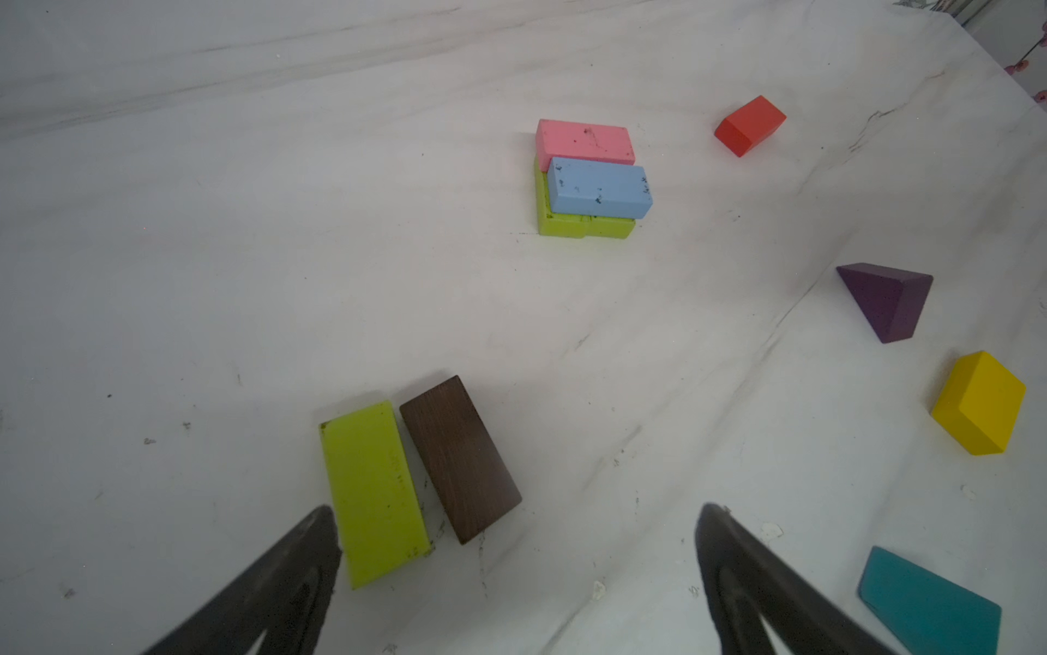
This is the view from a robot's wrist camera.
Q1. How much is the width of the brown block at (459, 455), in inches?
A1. Around 1.2 inches

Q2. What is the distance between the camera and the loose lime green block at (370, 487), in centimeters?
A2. Around 14.8 centimeters

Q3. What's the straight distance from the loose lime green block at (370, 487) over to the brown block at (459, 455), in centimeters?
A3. Around 3.7 centimeters

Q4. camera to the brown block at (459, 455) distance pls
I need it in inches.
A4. Around 6.3 inches

